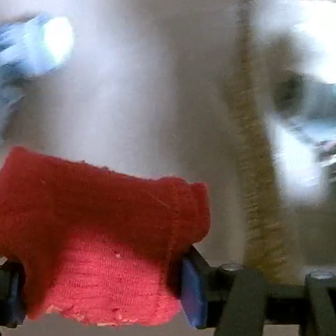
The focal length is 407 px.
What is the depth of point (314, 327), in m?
0.071
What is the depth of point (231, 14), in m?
0.385
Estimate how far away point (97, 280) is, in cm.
12.1
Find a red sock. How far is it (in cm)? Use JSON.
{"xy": [89, 228], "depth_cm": 12.1}
